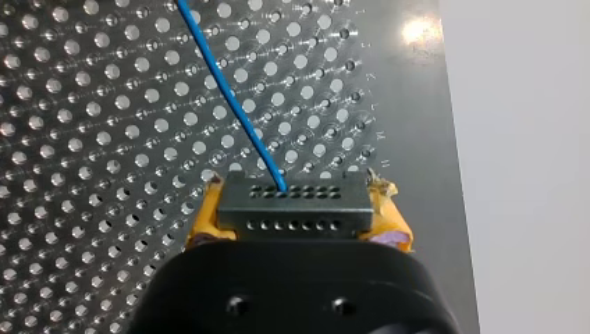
[request] Which object, point column 75, row 121 or the dark multi-hole connector located at column 292, row 212, has more distance to the camera?
[reply] point column 75, row 121
[request] I want the one farther from the camera, point column 536, row 219 or point column 292, row 206.
[reply] point column 536, row 219
[request] From the camera's point of view, is point column 509, row 98 more than 7 inches away?
[reply] Yes
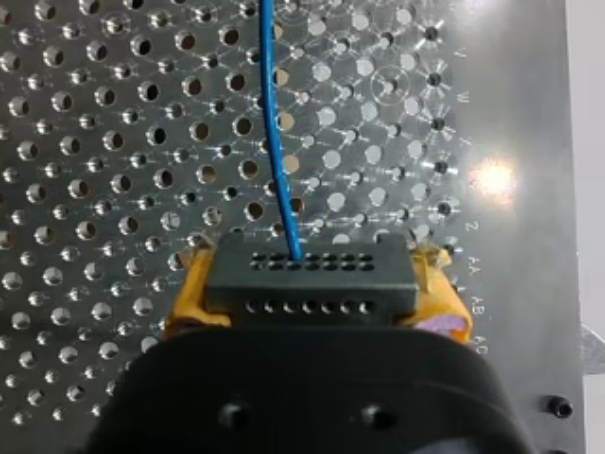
[request] Which object, the black connector located at column 328, row 279 or point column 305, row 235, has more distance to the camera?
[reply] point column 305, row 235
[request] From the camera's point of view, is point column 161, row 244 more than 20 inches away?
[reply] No
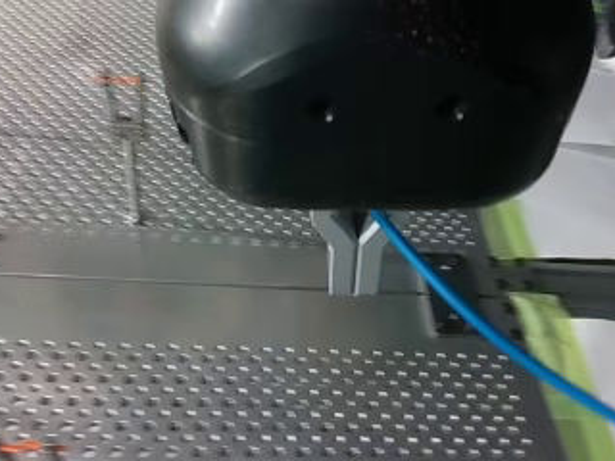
[request] Which object, point column 560, row 162 or point column 266, row 339, has more distance to the camera?
[reply] point column 560, row 162
[request] From the camera's point of view, is point column 173, row 133 more than 43 inches away?
[reply] No
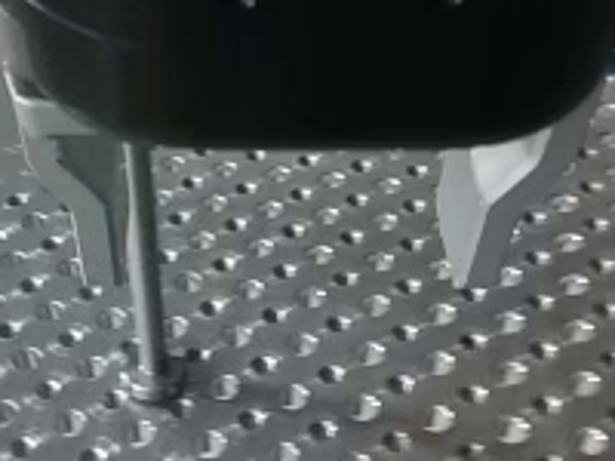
[request] Which object, the thin post located at column 146, row 293 or point column 422, row 219, has more distance to the camera?
[reply] point column 422, row 219
[request] From the camera's point of view, is point column 192, row 453 more than 4 inches away?
[reply] Yes
